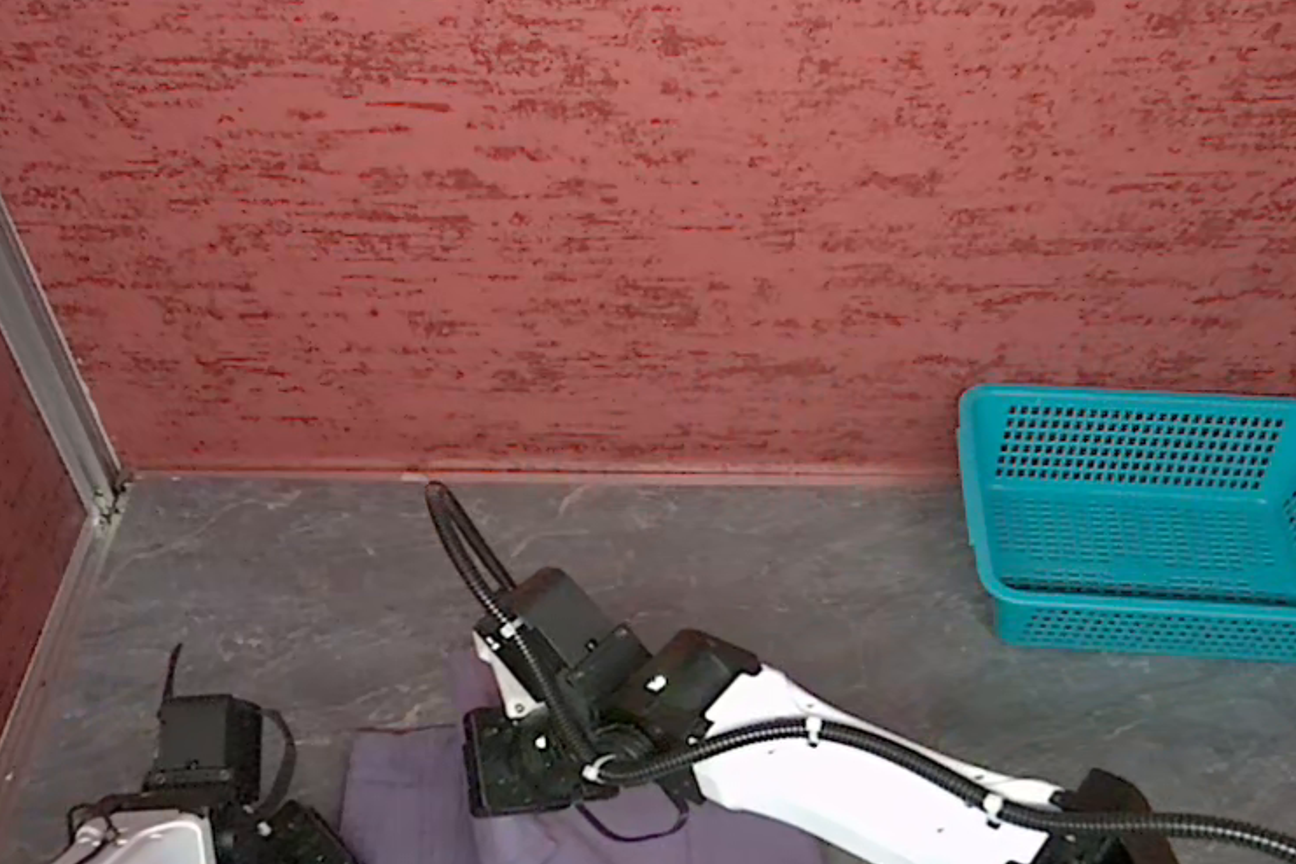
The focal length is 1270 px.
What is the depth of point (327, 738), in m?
1.05
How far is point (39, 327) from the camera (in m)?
1.11
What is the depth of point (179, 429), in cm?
123.4
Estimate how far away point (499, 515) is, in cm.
121.3
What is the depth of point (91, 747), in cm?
104.5
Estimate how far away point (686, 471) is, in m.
1.27
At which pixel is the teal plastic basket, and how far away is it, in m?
(1100, 520), 1.209 m
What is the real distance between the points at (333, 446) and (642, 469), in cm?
30.7
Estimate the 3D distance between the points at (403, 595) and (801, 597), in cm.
36.3
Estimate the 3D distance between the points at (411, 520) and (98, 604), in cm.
29.2
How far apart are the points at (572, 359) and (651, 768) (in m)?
0.61
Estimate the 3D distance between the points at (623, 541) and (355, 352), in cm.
29.9
